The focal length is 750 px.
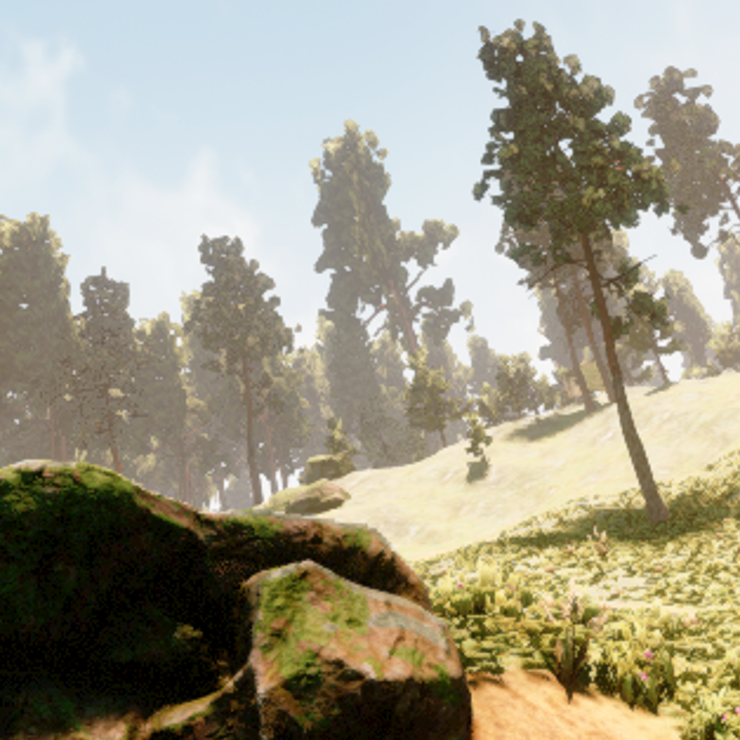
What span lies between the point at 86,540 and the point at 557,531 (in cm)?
2825

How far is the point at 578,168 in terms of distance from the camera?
3088 cm

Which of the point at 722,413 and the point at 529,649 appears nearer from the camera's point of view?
the point at 529,649

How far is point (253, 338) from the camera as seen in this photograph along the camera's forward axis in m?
80.6

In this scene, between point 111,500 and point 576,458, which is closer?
point 111,500

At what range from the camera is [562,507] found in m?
37.5

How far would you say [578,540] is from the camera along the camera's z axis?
2670 centimetres

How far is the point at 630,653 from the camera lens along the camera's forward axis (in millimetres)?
7544

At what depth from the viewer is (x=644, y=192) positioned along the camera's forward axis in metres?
29.7

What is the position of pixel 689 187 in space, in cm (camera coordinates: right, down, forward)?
(3015, -1708, 6486)

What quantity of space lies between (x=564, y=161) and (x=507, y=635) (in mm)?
26863

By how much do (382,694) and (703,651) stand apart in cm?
541

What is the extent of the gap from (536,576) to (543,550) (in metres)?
3.93

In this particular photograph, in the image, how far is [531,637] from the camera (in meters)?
8.59

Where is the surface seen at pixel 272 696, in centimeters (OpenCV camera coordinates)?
(-52, 196, 526)

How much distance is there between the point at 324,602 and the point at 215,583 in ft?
2.87

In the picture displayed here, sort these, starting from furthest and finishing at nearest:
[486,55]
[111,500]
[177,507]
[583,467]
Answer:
[583,467], [486,55], [177,507], [111,500]

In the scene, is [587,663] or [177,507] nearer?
[177,507]

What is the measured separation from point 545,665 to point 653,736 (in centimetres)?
113

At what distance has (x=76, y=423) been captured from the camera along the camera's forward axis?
8533 centimetres

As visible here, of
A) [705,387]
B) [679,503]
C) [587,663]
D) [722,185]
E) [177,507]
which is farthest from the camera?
[722,185]

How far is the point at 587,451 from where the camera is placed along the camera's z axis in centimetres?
4869

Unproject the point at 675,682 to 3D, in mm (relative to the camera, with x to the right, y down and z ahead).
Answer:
(3104, 3047, 7636)
